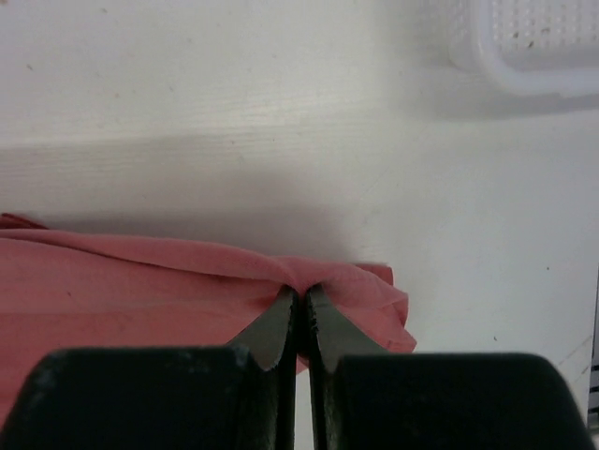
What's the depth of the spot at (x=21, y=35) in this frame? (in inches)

11.0

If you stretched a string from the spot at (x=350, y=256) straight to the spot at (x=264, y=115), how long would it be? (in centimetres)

15.0

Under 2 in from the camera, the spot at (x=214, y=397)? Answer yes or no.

yes

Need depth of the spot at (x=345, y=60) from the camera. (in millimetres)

316

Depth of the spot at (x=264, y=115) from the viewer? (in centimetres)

31.6

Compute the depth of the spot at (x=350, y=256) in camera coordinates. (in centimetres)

35.1

